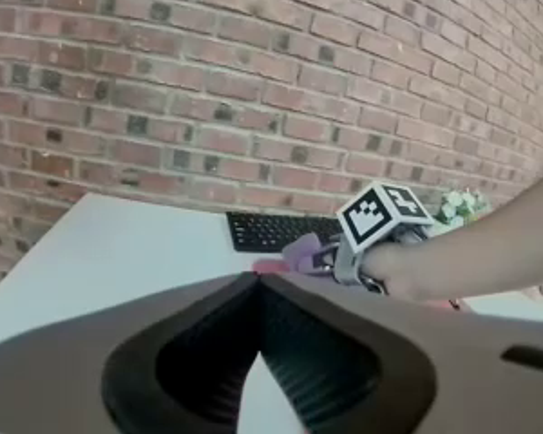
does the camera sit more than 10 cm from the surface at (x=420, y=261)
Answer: yes
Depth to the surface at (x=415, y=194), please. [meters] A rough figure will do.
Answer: approx. 0.77 m
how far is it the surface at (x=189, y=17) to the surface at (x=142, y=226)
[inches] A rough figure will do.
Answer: approx. 17 in
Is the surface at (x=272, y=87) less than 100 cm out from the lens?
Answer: yes
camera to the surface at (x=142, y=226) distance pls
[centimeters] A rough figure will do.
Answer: approx. 49 cm
